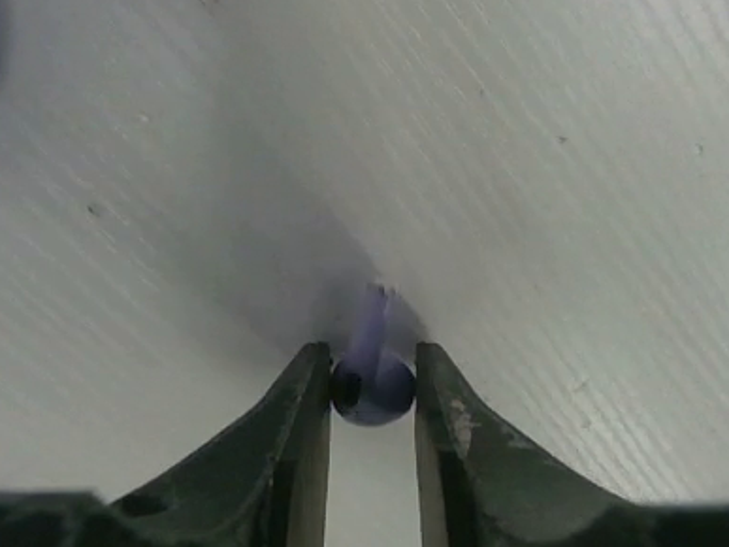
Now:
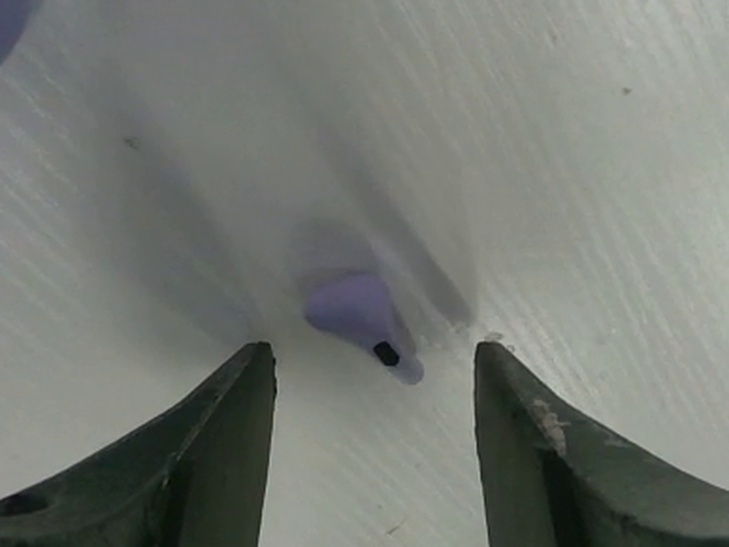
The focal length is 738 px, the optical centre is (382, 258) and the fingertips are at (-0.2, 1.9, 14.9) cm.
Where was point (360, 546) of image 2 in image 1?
out of view
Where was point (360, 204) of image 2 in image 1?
[338, 251]
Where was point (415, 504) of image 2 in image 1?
out of view
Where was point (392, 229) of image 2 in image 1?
[371, 271]
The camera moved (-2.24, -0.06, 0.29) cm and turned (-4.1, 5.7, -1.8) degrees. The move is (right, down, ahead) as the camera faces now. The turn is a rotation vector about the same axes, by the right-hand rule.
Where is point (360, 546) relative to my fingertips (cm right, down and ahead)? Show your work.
In image 1: out of view, so can't triangulate
Depth by eye ≈ 19.4 cm
Right of the camera = (x - centre x) * depth / focal length = (360 - 382) * 19.4 / 738 = -0.6 cm
Down from the camera = (y - centre y) * depth / focal length = (546 - 258) * 19.4 / 738 = 7.6 cm
Offset = (right, down, depth) - fingertips = (-0.6, 7.6, 19.4) - (-0.2, 1.9, 14.9) = (-0.4, 5.7, 4.5) cm
Between the fingers? no
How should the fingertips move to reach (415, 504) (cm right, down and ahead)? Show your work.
In image 1: out of view, so can't triangulate
Depth by eye ≈ 18.6 cm
Right of the camera = (x - centre x) * depth / focal length = (415 - 382) * 18.6 / 738 = 0.8 cm
Down from the camera = (y - centre y) * depth / focal length = (504 - 258) * 18.6 / 738 = 6.2 cm
Offset = (right, down, depth) - fingertips = (0.8, 6.2, 18.6) - (-0.2, 1.9, 14.9) = (1.0, 4.3, 3.7) cm
Between the fingers? no
